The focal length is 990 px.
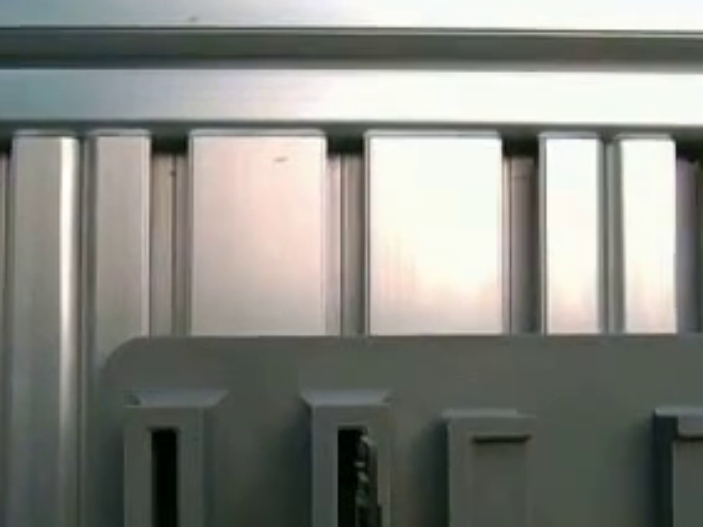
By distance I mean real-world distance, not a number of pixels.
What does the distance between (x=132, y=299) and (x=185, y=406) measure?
0.04 m

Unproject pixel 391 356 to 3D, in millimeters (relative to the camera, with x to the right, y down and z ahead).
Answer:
(8, 20, 212)

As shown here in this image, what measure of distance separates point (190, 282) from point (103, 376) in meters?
0.03

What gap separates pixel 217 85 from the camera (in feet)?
0.73

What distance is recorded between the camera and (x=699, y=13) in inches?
9.16

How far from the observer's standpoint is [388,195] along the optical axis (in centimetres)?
22.3

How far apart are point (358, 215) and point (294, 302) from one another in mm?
25

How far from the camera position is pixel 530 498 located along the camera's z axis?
20.4 cm

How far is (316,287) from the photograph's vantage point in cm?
21.9

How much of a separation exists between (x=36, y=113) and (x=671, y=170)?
0.14m

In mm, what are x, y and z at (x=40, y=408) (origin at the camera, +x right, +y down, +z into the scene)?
(-68, 32, 211)

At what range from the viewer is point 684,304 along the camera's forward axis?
229 mm

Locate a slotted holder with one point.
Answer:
[344,490]

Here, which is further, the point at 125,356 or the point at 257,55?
the point at 257,55

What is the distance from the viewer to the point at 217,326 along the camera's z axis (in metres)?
0.22

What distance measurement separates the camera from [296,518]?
0.676ft
